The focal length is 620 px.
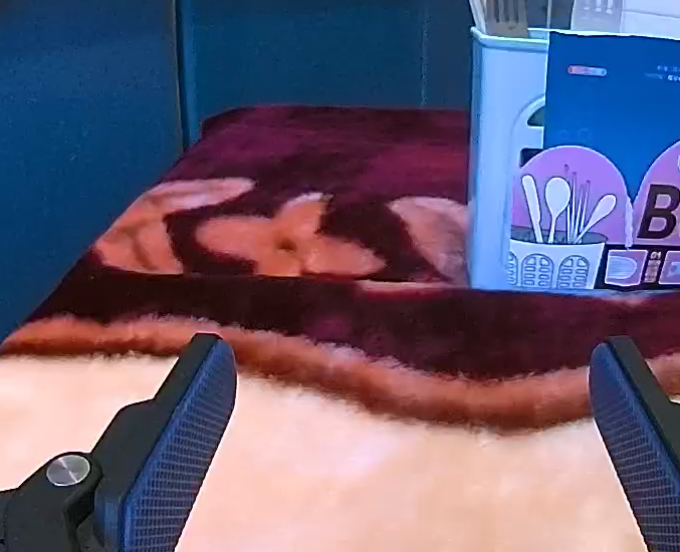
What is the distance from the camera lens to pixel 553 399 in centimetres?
20.3

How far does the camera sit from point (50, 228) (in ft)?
1.884

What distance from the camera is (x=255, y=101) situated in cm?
72.7

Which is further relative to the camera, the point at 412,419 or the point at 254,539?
the point at 412,419

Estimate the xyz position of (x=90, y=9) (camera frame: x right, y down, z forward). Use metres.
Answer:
(-0.248, -0.245, 0.525)

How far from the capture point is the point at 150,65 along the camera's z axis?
0.601 metres

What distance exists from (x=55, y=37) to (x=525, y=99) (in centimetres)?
46.2

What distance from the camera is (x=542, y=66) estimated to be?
9.20 inches

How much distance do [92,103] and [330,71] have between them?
35.8cm

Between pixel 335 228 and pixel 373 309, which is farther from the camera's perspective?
pixel 335 228

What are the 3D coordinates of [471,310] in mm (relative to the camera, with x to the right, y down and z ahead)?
(55, 15, 257)

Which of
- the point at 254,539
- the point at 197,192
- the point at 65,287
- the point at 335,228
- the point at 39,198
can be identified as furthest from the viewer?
the point at 39,198

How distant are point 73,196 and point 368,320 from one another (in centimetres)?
44.4

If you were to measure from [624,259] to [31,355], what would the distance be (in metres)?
0.261

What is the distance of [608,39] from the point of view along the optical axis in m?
0.220

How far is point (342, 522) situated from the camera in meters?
0.167

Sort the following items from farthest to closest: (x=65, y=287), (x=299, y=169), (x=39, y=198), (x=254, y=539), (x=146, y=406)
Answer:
(x=39, y=198), (x=299, y=169), (x=65, y=287), (x=254, y=539), (x=146, y=406)

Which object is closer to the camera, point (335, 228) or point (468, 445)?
point (468, 445)

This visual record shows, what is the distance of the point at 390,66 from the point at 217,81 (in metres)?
0.334

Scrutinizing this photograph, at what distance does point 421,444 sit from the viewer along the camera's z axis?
193mm

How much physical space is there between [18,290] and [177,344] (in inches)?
16.21

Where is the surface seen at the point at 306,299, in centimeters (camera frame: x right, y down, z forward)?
(-1.5, 1.0, 27.2)

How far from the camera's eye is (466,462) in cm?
18.4
